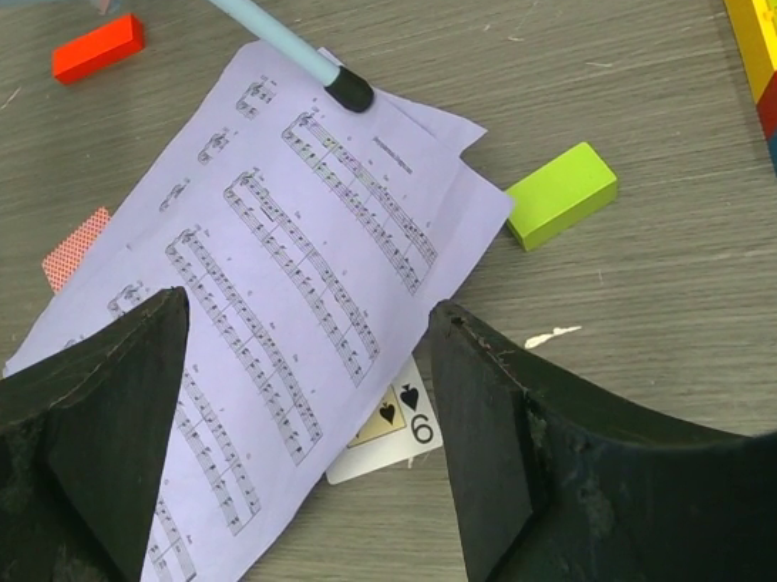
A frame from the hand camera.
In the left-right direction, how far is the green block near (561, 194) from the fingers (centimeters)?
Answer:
right by 11.7 centimeters
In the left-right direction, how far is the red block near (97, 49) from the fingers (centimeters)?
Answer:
left by 16.1 centimeters
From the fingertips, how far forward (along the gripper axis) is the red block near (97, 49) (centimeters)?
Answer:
31.9 centimeters
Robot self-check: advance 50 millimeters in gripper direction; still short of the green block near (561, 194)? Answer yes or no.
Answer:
yes
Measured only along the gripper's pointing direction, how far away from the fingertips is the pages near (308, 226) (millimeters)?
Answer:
137 millimeters
